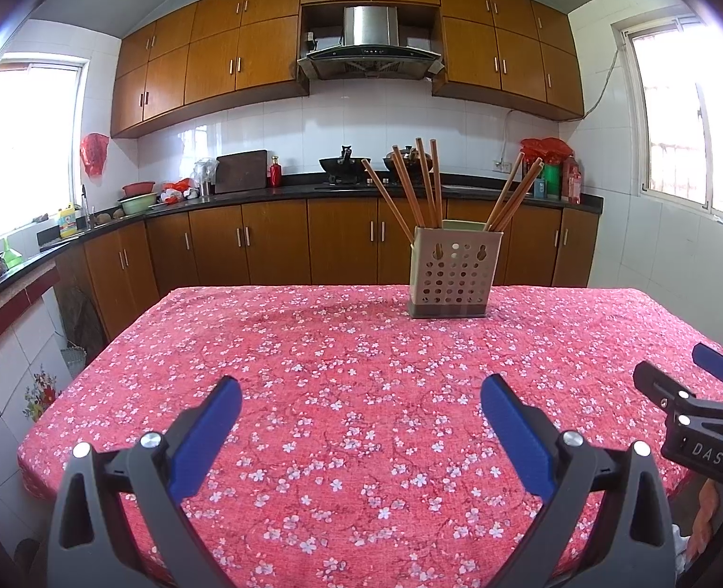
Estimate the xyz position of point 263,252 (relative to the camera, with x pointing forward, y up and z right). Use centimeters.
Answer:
(159.0, 23.8, -56.1)

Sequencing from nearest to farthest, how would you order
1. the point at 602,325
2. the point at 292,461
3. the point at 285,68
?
the point at 292,461 < the point at 602,325 < the point at 285,68

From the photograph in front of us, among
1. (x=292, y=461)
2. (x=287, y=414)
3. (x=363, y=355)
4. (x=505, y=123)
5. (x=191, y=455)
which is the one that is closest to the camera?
(x=191, y=455)

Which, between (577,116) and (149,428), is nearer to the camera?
(149,428)

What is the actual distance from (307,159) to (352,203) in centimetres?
72.5

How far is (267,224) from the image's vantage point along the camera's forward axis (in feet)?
5.013

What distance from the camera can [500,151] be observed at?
1.844 m

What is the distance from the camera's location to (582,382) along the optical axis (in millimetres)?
272

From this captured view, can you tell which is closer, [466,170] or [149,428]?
[149,428]

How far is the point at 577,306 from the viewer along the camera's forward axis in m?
0.472

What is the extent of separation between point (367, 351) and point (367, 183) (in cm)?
147.8

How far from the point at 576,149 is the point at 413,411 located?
94.52 inches

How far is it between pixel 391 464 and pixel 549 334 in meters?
0.331

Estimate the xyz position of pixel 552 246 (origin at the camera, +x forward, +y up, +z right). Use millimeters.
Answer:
(1549, 305, 1218)

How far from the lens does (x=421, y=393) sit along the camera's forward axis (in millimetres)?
287

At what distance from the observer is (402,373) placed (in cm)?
31.9

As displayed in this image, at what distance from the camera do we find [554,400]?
0.255 m

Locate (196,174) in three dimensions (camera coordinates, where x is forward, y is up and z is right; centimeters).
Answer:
(181.5, 91.5, -125.3)

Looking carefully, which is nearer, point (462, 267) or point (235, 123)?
point (462, 267)

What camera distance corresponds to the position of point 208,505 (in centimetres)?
15.4

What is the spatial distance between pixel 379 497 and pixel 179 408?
22.1cm

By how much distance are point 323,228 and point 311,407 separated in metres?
1.363

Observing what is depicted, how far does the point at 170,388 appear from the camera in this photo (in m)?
0.272
